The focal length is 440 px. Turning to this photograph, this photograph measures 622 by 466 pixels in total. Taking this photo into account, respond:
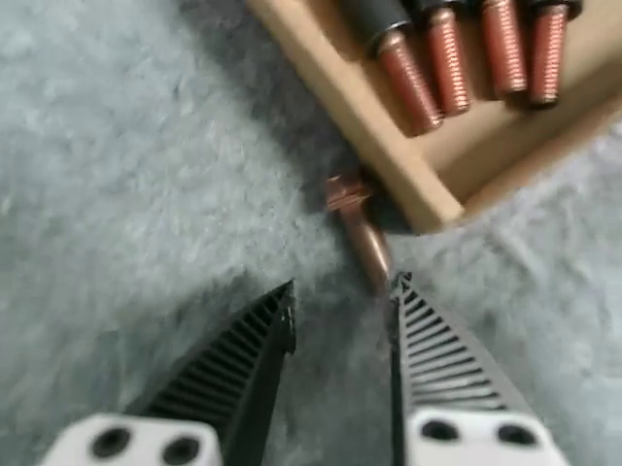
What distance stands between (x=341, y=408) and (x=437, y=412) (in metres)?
0.063

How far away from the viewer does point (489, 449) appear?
7.2 centimetres

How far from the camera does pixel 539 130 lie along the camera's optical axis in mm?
140

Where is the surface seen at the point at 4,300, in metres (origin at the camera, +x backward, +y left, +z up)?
(-0.148, 0.104, -0.022)

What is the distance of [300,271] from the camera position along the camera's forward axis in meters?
0.143

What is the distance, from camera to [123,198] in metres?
0.149

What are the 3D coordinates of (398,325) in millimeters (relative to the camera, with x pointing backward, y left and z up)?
(-109, -22, -22)

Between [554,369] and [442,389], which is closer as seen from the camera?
[442,389]

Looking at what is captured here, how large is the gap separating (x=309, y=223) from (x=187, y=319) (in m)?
0.051

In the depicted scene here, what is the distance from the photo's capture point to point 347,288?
0.141 meters

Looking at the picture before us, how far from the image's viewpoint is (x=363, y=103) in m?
0.106

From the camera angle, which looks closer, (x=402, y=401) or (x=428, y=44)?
(x=402, y=401)

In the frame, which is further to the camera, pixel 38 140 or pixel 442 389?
pixel 38 140

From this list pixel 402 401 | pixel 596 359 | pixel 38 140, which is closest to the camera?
pixel 402 401

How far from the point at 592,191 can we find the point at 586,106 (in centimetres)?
2.7

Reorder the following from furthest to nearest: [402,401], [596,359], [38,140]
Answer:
1. [38,140]
2. [596,359]
3. [402,401]

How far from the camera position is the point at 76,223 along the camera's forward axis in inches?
5.88

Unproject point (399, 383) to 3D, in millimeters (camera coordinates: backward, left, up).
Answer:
(-93, -19, -31)

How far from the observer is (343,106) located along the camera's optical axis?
0.116 m

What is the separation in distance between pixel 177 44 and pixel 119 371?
0.113 meters

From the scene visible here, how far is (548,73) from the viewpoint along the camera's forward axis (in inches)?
5.30

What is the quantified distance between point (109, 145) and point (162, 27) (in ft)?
0.150

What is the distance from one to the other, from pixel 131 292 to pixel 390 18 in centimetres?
11.9
